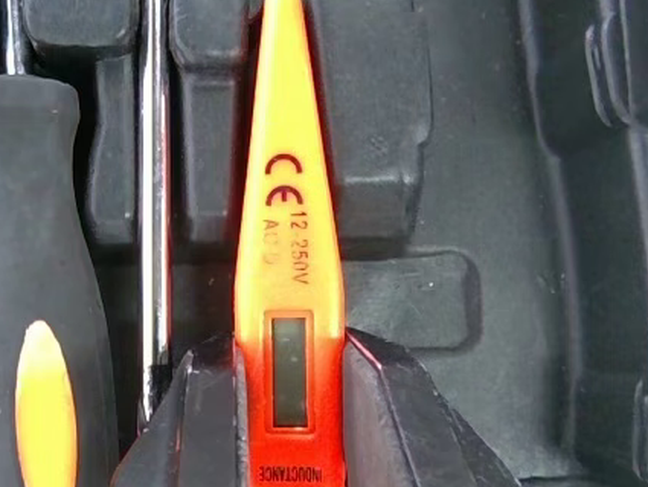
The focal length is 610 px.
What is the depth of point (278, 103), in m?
0.09
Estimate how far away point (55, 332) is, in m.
0.09
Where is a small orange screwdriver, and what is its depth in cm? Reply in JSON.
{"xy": [287, 225], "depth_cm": 9.2}
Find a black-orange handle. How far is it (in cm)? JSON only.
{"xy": [34, 394], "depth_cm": 8.7}
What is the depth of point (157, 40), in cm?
9.8
